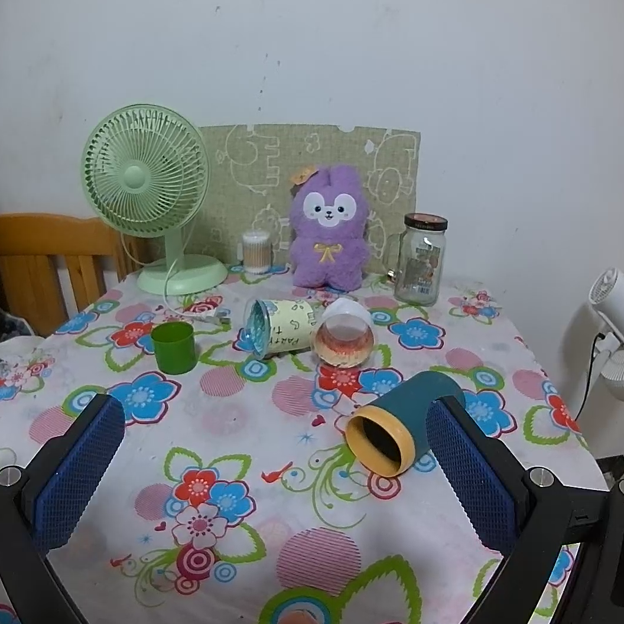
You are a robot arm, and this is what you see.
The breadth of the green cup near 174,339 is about 1.9 inches.
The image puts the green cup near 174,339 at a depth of 17.2 inches.
